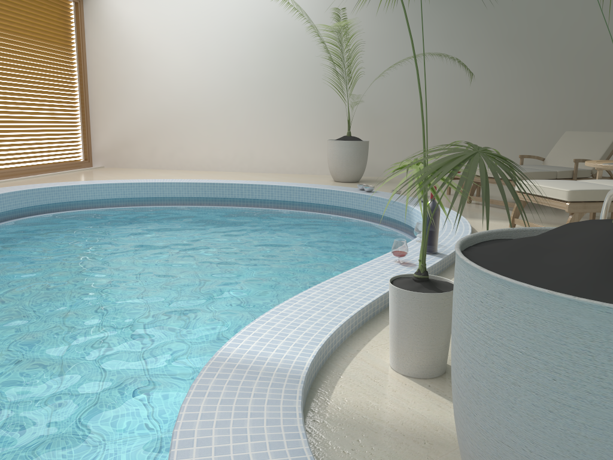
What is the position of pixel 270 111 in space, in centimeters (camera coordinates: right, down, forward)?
(-62, -208, 931)

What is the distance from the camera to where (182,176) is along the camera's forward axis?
8.57 meters

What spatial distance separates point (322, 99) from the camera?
9.15 meters

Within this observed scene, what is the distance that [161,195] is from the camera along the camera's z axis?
23.5 ft

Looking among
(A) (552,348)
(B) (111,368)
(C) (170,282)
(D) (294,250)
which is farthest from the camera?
(D) (294,250)

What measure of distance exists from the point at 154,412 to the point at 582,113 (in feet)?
28.3

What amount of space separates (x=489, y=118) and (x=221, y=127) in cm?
461

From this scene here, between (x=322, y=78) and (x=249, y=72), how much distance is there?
129 cm

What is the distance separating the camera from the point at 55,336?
2835 millimetres

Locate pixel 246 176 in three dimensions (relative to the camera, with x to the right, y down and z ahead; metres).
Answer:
(-1.00, -0.88, 8.78)

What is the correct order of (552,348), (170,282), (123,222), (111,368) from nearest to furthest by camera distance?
1. (552,348)
2. (111,368)
3. (170,282)
4. (123,222)

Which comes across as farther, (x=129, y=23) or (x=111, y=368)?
(x=129, y=23)

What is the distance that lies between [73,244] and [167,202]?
2.44m

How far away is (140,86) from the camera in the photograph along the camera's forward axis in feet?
31.4

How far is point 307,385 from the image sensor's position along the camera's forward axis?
5.79 ft

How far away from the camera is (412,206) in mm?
5435

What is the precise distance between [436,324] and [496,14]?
807 cm

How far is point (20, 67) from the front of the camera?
27.2ft

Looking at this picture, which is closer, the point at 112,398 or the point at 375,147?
the point at 112,398

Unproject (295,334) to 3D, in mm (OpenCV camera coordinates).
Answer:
(-43, 407, 2069)

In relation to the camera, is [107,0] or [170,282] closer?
[170,282]

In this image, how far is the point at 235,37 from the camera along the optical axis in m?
9.15

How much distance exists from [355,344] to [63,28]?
9289 millimetres
